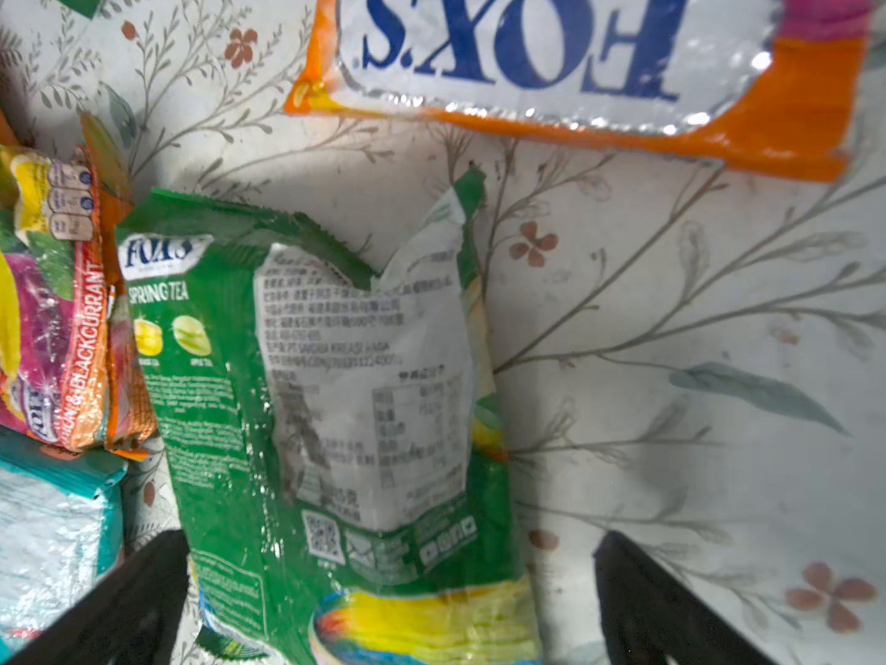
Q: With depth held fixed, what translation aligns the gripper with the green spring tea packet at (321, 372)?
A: Shift 0.7 in left and 1.4 in up.
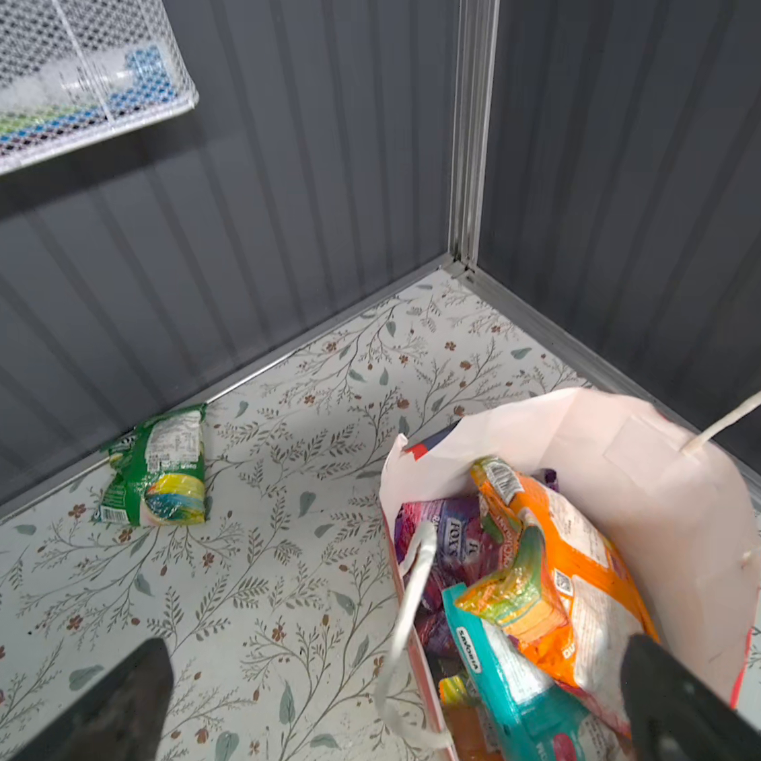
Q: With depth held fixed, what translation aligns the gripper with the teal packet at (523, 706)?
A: Shift 2.6 in right and 5.9 in down.
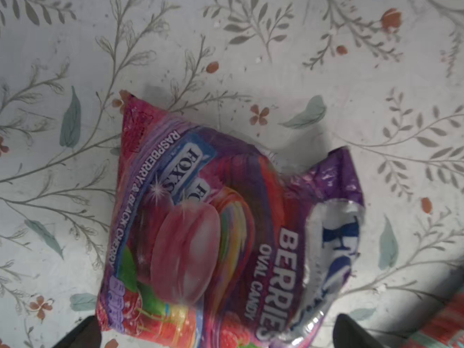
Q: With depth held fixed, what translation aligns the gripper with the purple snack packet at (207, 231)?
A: Shift 0.1 in left and 1.1 in up.
